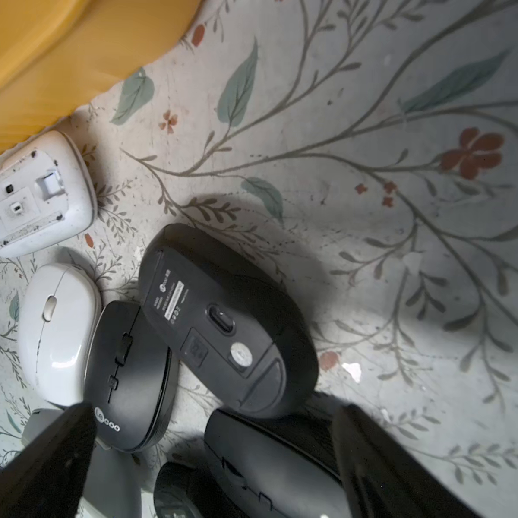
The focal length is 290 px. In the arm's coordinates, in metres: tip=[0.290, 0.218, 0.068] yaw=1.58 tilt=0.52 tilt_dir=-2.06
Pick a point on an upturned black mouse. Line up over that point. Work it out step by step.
Upturned black mouse: pixel (219, 322)
Spot straight below the gripper: (251, 368)
Gap right in the image ≈ -0.017 m
Gap up in the image ≈ 0.014 m
Image right, in the arm's axes = (cos(yaw), sin(yaw)) = (cos(1.58), sin(1.58)) = (-0.009, 1.000)
Image up, in the arm's axes = (-sin(yaw), cos(yaw)) = (-1.000, -0.009)
Move = gap right · image right + gap up · image up = -0.017 · (-0.009, 1.000) + 0.014 · (-1.000, -0.009) = (-0.014, -0.017) m
Target = tip + move = (0.290, 0.218) + (-0.014, -0.017) = (0.276, 0.201) m
Distance to move = √((-0.014)² + (-0.017)²) = 0.022 m
Lined up already (within 0.02 m)? 0.022 ≥ 0.02, so no
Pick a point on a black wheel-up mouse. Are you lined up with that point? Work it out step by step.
Black wheel-up mouse: pixel (128, 372)
Spot straight below the gripper: (251, 368)
Gap right in the image ≈ -0.077 m
Gap up in the image ≈ -0.030 m
Image right, in the arm's axes = (cos(yaw), sin(yaw)) = (cos(1.58), sin(1.58)) = (-0.009, 1.000)
Image up, in the arm's axes = (-sin(yaw), cos(yaw)) = (-1.000, -0.009)
Move = gap right · image right + gap up · image up = -0.077 · (-0.009, 1.000) + (-0.030) · (-1.000, -0.009) = (0.031, -0.077) m
Target = tip + move = (0.290, 0.218) + (0.031, -0.077) = (0.321, 0.141) m
Distance to move = √(0.031² + (-0.077)²) = 0.083 m
Lined up (within 0.02 m)? 0.083 ≥ 0.02, so no
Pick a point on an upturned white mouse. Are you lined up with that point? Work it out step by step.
Upturned white mouse: pixel (30, 197)
Spot straight below the gripper: (251, 368)
Gap right in the image ≈ -0.144 m
Gap up in the image ≈ 0.061 m
Image right, in the arm's axes = (cos(yaw), sin(yaw)) = (cos(1.58), sin(1.58)) = (-0.009, 1.000)
Image up, in the arm's axes = (-sin(yaw), cos(yaw)) = (-1.000, -0.009)
Move = gap right · image right + gap up · image up = -0.144 · (-0.009, 1.000) + 0.061 · (-1.000, -0.009) = (-0.060, -0.145) m
Target = tip + move = (0.290, 0.218) + (-0.060, -0.145) = (0.230, 0.073) m
Distance to move = √((-0.060)² + (-0.145)²) = 0.157 m
Lined up (within 0.02 m)? 0.157 ≥ 0.02, so no
